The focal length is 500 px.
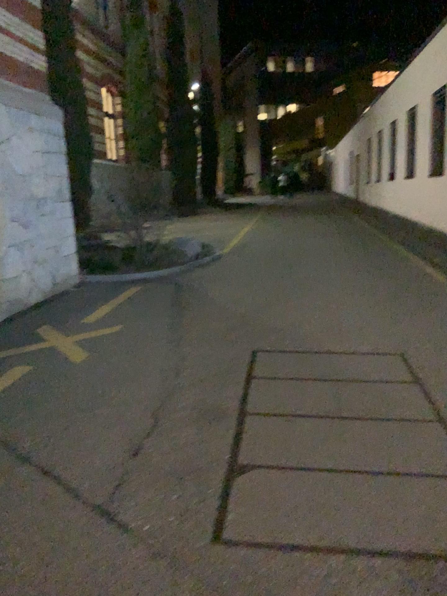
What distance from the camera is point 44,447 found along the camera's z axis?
2668 mm

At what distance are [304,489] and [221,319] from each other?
2681 mm

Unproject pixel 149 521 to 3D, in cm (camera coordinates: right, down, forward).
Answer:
(-31, 96, 208)

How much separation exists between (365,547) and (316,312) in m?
3.12

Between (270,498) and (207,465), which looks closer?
(270,498)

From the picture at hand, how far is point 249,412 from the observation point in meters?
3.01

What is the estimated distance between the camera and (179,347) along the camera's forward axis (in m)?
4.18

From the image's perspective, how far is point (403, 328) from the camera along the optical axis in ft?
14.4

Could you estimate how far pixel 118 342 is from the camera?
14.2 feet

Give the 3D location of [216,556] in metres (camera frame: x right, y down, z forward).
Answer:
(-0.02, 1.00, 1.87)

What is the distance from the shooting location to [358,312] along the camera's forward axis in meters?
4.86

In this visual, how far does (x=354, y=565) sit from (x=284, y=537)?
0.92ft

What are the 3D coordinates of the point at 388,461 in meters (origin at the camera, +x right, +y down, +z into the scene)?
(0.83, 0.84, 2.47)

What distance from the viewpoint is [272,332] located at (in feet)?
14.4

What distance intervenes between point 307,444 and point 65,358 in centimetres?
220

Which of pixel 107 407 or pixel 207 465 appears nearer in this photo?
pixel 207 465

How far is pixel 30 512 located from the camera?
2.15 meters

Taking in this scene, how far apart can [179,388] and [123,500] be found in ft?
3.94

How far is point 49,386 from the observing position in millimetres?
3459

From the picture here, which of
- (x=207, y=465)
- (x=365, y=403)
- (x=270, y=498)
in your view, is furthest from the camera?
(x=365, y=403)

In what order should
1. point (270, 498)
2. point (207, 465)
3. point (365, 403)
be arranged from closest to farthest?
point (270, 498), point (207, 465), point (365, 403)

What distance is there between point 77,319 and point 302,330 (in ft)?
7.38
